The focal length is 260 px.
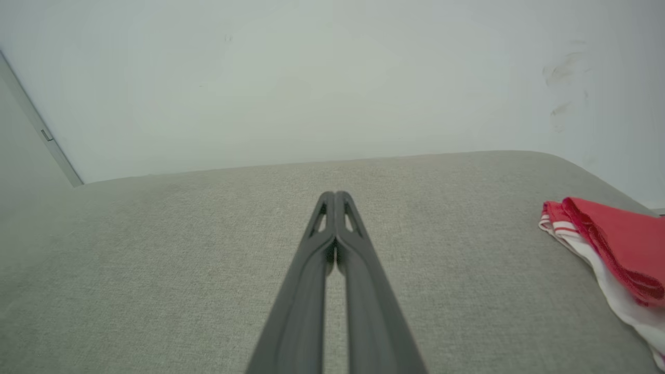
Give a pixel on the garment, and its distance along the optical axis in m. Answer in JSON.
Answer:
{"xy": [613, 244], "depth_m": 0.202}

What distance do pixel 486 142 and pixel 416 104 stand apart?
0.202 m

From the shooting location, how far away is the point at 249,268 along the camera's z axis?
0.265m

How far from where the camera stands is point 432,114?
1.993 feet

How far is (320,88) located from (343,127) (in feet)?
0.357

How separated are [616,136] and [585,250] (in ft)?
1.994

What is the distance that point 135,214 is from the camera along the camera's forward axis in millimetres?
394

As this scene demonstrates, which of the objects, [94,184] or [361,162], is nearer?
[361,162]

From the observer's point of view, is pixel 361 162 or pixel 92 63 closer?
pixel 361 162

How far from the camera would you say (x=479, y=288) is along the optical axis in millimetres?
220

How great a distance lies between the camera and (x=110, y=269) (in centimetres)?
28.8

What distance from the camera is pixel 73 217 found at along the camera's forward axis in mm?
418

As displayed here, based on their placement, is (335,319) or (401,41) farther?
(401,41)

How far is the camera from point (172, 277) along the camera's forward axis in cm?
26.7

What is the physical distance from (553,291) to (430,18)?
53.5 centimetres

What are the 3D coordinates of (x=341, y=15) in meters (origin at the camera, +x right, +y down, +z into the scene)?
(0.021, -0.357, 0.536)

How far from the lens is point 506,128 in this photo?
603 mm

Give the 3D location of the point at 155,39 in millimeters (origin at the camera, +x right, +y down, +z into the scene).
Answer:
(-426, -348, 600)
